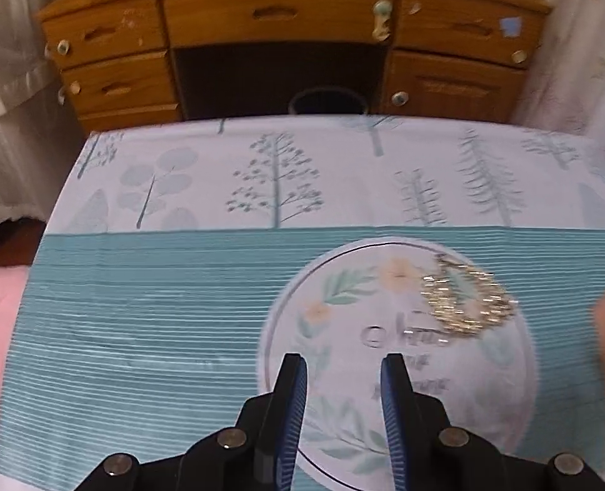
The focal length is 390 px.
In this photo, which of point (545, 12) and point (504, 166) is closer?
point (504, 166)

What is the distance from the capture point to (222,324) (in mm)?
273

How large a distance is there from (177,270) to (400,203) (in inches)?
7.92

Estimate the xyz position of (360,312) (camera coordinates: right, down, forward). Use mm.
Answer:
(42, 49, 275)

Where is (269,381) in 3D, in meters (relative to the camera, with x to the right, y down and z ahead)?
(-0.024, 0.092, 0.247)

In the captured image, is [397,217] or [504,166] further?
[504,166]

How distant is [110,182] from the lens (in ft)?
1.199

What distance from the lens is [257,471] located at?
0.228 ft

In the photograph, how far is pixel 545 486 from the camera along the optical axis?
54mm

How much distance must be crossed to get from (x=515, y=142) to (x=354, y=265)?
0.872ft

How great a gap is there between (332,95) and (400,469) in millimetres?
894

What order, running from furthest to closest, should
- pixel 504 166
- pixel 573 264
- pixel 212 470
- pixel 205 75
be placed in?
pixel 205 75 > pixel 504 166 > pixel 573 264 > pixel 212 470

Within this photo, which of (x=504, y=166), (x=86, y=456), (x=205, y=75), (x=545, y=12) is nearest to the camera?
(x=86, y=456)

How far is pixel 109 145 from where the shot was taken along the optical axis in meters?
0.403

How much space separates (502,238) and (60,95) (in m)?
1.090

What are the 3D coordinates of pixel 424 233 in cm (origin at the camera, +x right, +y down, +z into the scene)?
(10.3, -1.0, 31.4)

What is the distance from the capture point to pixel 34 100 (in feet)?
2.709

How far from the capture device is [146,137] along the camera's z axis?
1.324ft

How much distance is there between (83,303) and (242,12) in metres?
0.684

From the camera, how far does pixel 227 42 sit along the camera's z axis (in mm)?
763

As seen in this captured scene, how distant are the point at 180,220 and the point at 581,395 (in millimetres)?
367

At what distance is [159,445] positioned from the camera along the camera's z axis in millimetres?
222
